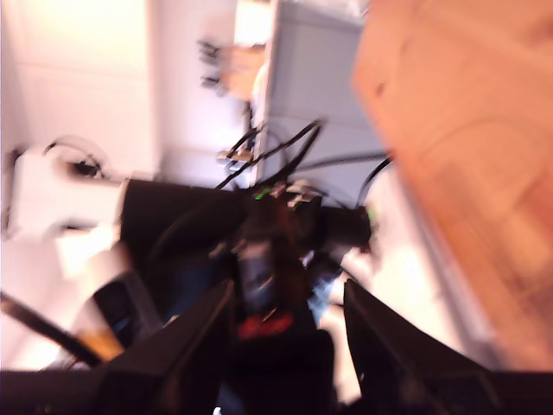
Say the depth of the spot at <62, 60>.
approx. 2.04 m

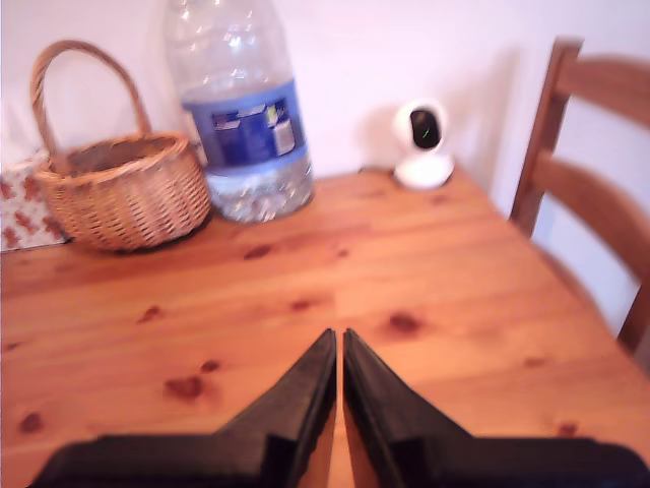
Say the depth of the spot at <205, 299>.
approx. 0.50 m

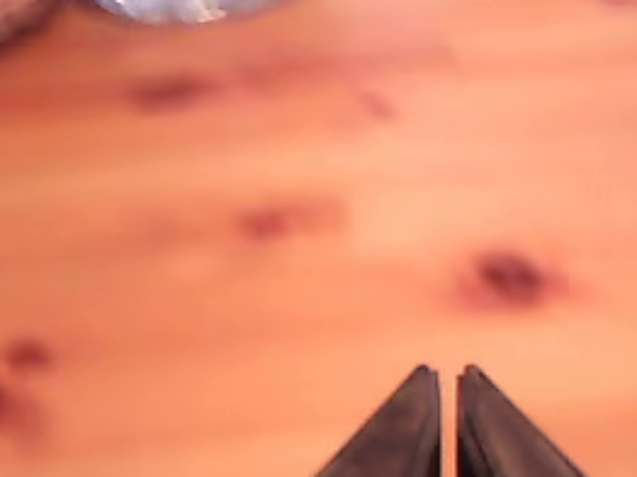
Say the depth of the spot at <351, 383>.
approx. 0.38 m

